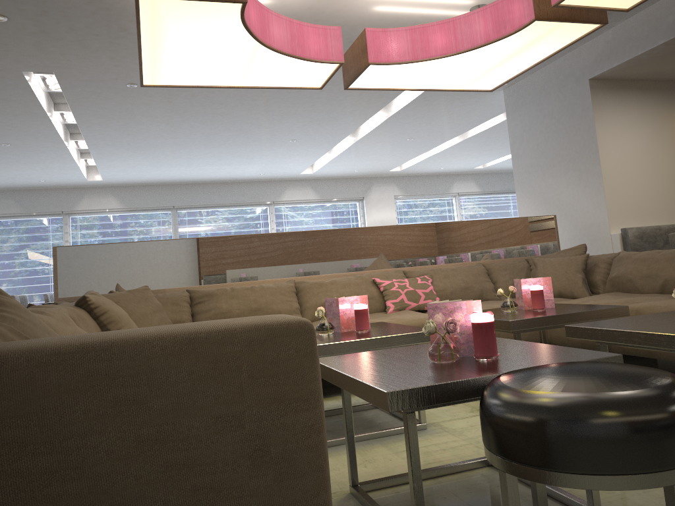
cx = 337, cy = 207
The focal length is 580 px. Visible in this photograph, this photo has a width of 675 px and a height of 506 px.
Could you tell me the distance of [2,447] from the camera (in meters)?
0.70

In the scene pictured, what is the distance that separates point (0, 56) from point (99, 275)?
1.95 metres

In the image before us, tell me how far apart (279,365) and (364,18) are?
377 cm

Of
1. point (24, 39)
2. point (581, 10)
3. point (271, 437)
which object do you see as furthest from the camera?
point (24, 39)

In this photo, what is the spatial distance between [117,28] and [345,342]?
9.57ft

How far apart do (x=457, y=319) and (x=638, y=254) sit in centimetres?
247

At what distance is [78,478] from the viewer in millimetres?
714

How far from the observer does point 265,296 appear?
3681 mm

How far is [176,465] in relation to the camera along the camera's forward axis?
2.46 ft

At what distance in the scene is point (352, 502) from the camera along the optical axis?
174 cm

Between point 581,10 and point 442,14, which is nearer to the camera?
point 581,10

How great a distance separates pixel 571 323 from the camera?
2.66m

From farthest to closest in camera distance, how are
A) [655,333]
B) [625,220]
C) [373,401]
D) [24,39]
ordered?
[625,220], [24,39], [655,333], [373,401]

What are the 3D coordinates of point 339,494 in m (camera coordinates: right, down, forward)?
(0.01, 0.90, 1.82)

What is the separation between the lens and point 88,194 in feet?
32.1

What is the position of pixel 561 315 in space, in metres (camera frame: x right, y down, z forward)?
(1.02, 0.49, 2.65)

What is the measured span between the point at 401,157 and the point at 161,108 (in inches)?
185

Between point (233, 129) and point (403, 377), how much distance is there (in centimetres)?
584

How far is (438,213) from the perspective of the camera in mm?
11886

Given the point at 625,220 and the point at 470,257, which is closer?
the point at 470,257

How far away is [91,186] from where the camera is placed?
9.79m

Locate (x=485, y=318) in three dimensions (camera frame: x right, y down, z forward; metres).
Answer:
(0.41, 0.31, 1.60)

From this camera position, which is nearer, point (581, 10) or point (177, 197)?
point (581, 10)
